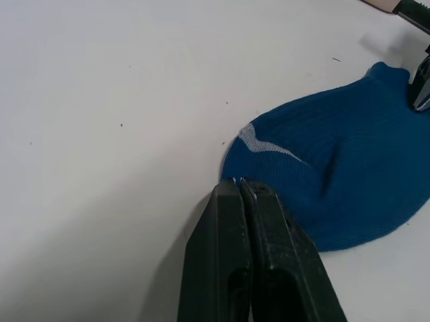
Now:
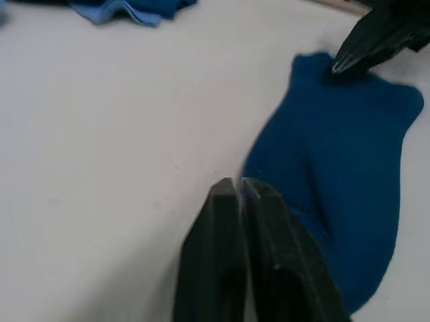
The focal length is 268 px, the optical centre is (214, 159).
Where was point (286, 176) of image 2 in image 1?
[341, 135]
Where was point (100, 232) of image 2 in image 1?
[177, 160]
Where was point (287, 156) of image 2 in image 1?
[340, 119]
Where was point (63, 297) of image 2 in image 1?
[152, 213]
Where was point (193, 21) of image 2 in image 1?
out of view
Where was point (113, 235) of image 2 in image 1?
[190, 164]
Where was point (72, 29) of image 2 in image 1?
out of view
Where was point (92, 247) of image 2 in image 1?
[171, 172]
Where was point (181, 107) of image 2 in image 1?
[234, 61]
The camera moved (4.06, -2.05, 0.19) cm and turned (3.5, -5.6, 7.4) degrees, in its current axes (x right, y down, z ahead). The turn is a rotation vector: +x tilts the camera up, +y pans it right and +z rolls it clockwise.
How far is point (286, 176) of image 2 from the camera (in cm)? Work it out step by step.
In image 1: (341, 135)
Lens distortion: small
Corrected for the turn = (341, 135) rotated by (-3.5, 5.6, -7.4) degrees = (370, 132)
Parallax in x = 370 - 286 = 84 px
Pixels from centre = 370 - 214 = 156 px
Depth = (focal length * move right - pixels from centre * move ahead) / parallax = (268 * 4.06 - 156 * 0.19) / 84 = (1088.08 - 29.64) / 84 = 1058.44 / 84 = 12.6 cm
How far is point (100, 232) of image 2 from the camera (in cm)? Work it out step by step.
In image 1: (177, 160)
Lens distortion: small
Corrected for the turn = (177, 160) rotated by (-3.5, 5.6, -7.4) degrees = (205, 179)
Parallax in x = 205 - 100 = 105 px
Pixels from centre = 205 - 214 = -9 px
Depth = (focal length * move right - pixels from centre * move ahead) / parallax = (268 * 4.06 - (-9) * 0.19) / 105 = (1088.08 - (-1.71)) / 105 = 1089.79 / 105 = 10.4 cm
